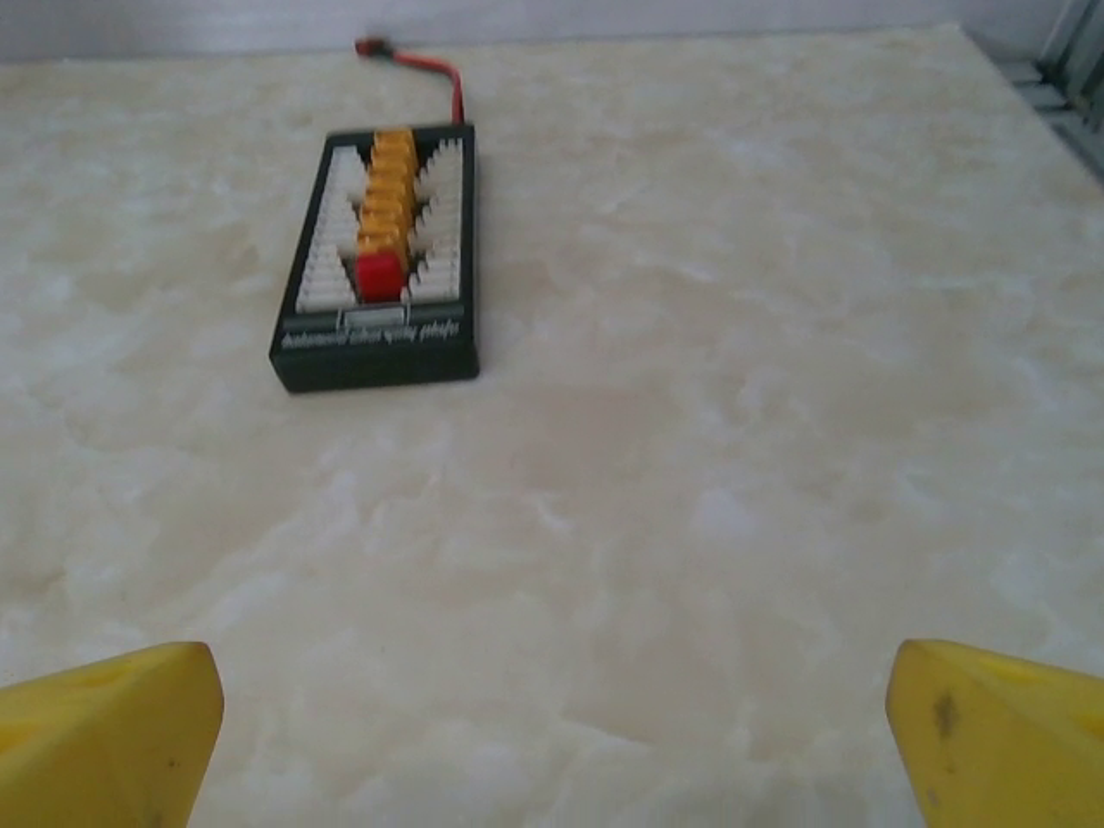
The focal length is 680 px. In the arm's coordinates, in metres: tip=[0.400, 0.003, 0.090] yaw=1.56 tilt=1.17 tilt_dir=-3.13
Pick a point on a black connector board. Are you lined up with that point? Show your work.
Black connector board: pixel (380, 268)
Going straight down, the gripper lands at: (573, 805)
Gap right in the image ~ -0.063 m
Gap up in the image ~ 0.160 m
Image right, in the arm's axes = (cos(yaw), sin(yaw)) = (cos(1.56), sin(1.56)) = (0.011, 1.000)
Image up, in the arm's axes = (-sin(yaw), cos(yaw)) = (-1.000, 0.011)
Move = gap right * image right + gap up * image up = -0.063 * (0.011, 1.000) + 0.160 * (-1.000, 0.011) = (-0.161, -0.061) m
Goal = tip + move = (0.400, 0.003) + (-0.161, -0.061) = (0.239, -0.058) m
Distance to move = sqrt((-0.161)**2 + (-0.061)**2) = 0.172 m
Lined up (within 0.02 m)? 0.172 >= 0.02, so no
